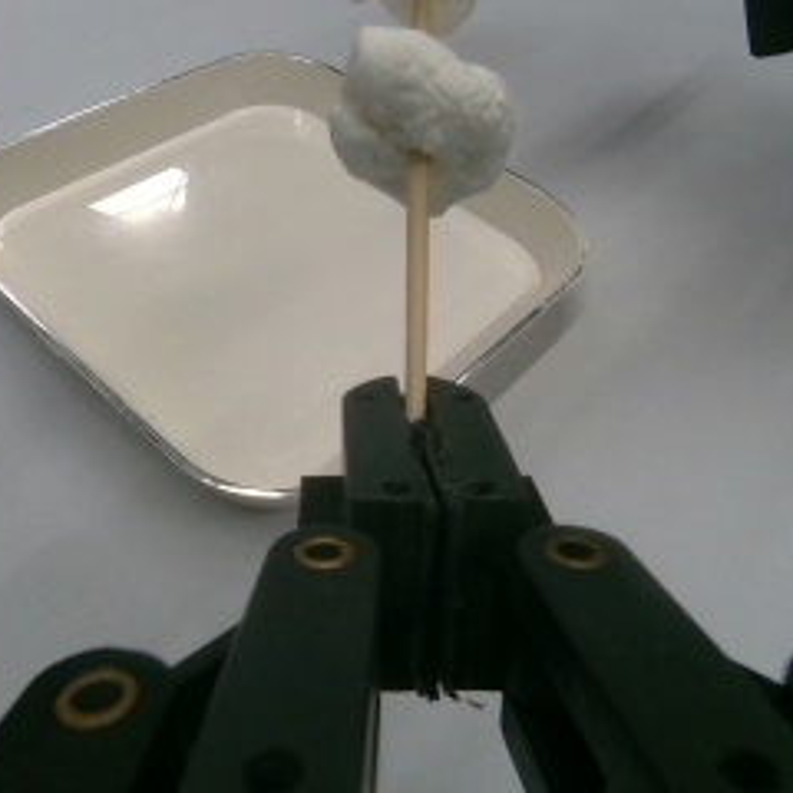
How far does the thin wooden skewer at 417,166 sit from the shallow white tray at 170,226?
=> ~13.2 cm
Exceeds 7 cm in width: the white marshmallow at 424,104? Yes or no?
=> no
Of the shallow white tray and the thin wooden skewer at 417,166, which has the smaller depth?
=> the thin wooden skewer
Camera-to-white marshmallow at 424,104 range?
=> ~10.0 cm
